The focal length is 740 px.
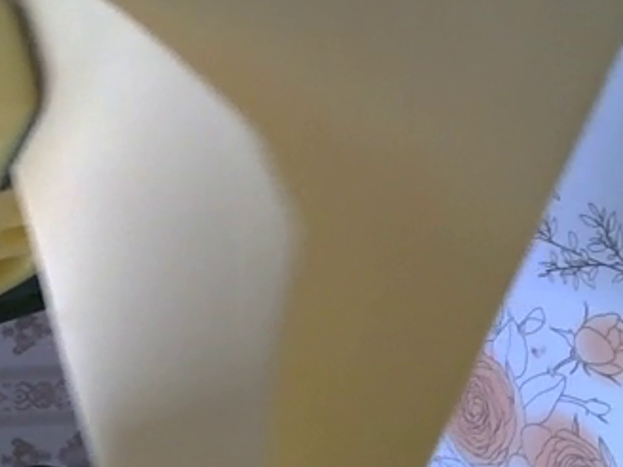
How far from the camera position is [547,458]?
220 millimetres

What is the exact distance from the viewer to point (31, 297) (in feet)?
0.506

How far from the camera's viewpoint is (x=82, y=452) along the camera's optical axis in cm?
76.8

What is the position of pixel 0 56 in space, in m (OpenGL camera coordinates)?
(-0.040, 0.023, -0.091)

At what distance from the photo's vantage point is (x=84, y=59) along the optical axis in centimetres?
8.7

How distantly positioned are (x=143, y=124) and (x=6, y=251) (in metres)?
0.056

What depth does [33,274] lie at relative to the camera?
0.142 metres

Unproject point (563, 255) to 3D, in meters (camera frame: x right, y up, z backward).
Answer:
(0.069, -0.006, -0.215)

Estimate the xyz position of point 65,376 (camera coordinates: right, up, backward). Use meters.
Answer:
(-0.254, -0.149, -0.742)

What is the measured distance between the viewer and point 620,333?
0.199m

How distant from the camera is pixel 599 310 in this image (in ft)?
0.672

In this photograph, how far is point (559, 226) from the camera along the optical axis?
0.217m

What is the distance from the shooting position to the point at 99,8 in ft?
0.275
